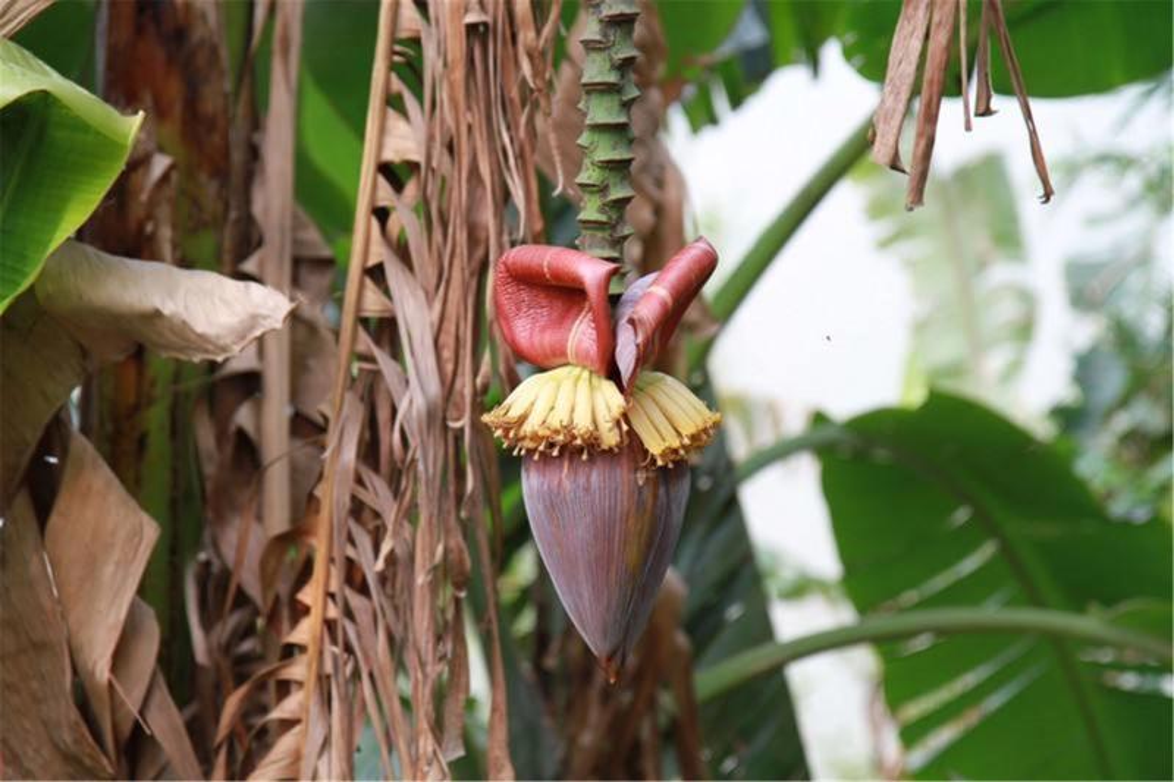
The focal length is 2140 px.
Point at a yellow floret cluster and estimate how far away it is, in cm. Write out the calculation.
Pixel: (603, 415)
Endpoints: (489, 413), (721, 418)
Size in the image = √((721 - 489)² + (418 - 413)²) = 232 px
Real size ≈ 14.3 cm
Depth = focal length · real size / size in the image = 2140 · 14.3 / 232 = 131.9 cm
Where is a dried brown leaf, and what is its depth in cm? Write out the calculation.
Pixel: (96, 571)
Endpoints: (81, 436), (113, 762)
Size in the image = √((113 - 81)² + (762 - 436)²) = 328 px
Real size ≈ 29.2 cm
Depth = focal length · real size / size in the image = 2140 · 29.2 / 328 = 190.5 cm
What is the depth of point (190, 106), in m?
2.049
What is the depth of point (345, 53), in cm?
257.5
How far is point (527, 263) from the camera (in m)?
1.318
